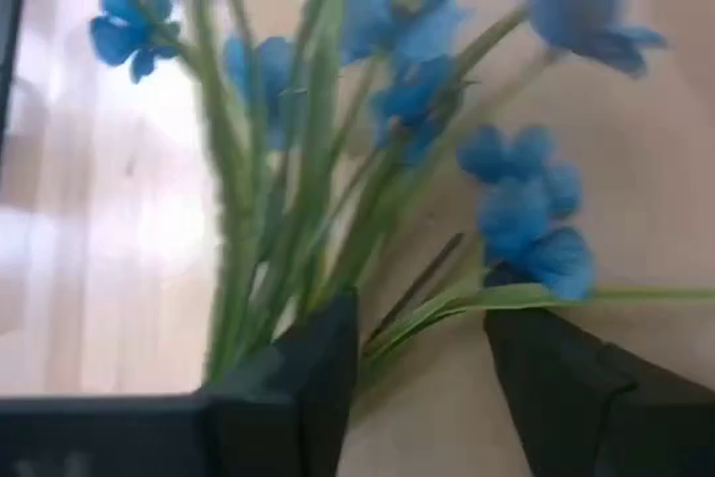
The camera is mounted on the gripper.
Horizontal move in the image needed to bring the blue bloom at (575, 24) to the bouquet at (278, 133): left.
Toward the blue bloom at (575, 24), the bouquet at (278, 133) must move in the image in this vertical direction: up.
